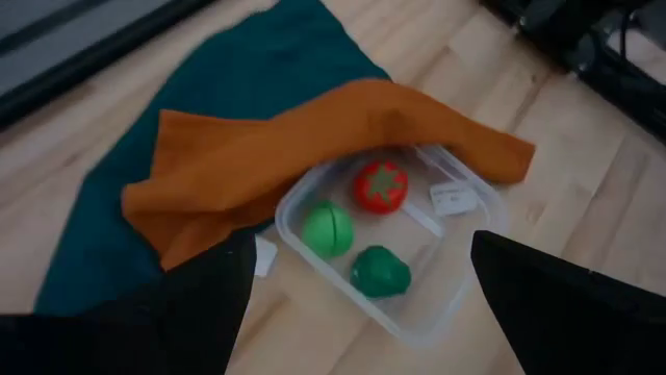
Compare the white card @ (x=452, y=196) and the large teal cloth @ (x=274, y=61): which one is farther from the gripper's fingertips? large teal cloth
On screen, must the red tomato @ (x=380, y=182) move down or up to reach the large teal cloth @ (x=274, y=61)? up
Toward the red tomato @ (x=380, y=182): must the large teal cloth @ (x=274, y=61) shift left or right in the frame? right
